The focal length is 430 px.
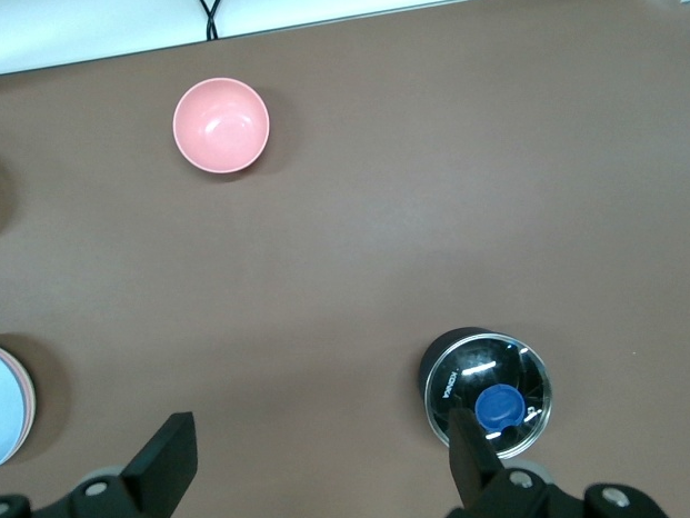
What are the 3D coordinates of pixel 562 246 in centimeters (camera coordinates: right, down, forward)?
(33.3, -1.9, 64.9)

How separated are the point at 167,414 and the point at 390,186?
1.594 ft

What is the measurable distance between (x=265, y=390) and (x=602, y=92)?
0.69 metres

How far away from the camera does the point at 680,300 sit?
646 millimetres

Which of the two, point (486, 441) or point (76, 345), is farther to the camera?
point (76, 345)

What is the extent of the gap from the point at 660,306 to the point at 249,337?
0.63m

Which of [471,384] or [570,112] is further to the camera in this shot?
[570,112]

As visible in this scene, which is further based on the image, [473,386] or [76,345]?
[76,345]

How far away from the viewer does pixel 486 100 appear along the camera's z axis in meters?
0.65

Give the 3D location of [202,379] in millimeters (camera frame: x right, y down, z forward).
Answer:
(-217, 184, 656)

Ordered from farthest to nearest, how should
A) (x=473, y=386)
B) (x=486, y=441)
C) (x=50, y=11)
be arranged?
(x=50, y=11), (x=473, y=386), (x=486, y=441)

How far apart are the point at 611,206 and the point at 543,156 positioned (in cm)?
13.0

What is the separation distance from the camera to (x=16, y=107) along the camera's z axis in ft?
2.18

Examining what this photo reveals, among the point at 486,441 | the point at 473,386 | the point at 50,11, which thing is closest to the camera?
the point at 486,441

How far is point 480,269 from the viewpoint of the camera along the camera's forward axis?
65.3 centimetres

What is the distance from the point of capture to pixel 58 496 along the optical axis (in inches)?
25.58

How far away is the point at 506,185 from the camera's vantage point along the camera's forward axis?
25.61 inches

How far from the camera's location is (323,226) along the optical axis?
656 mm

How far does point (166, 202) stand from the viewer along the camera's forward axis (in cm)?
66.0

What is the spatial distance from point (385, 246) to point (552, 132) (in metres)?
0.31

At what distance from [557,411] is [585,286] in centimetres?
19.8

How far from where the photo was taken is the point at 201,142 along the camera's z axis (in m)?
0.64

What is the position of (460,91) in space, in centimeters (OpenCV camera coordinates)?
(17.6, -25.5, 65.1)
